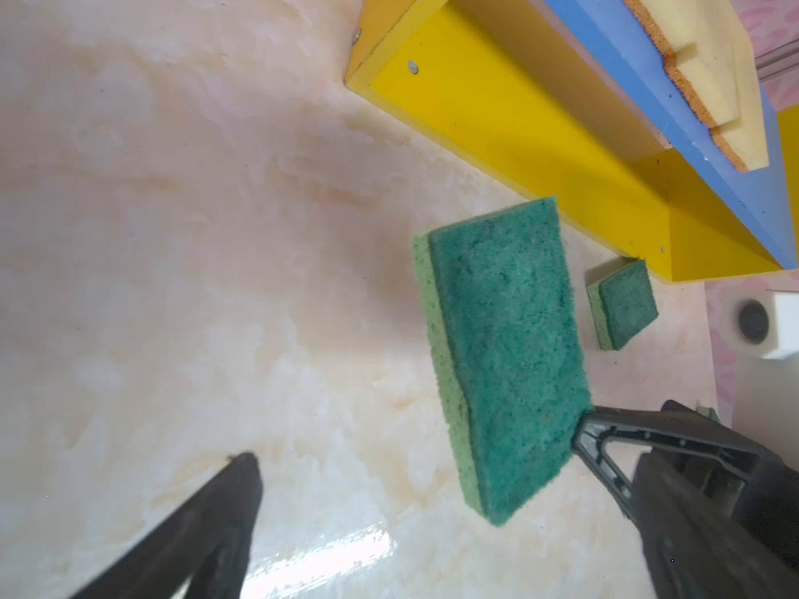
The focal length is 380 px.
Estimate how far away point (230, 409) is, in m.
0.194
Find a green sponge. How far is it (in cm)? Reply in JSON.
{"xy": [493, 281], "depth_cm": 15.4}
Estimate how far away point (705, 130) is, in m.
0.287
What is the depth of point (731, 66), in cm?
27.8
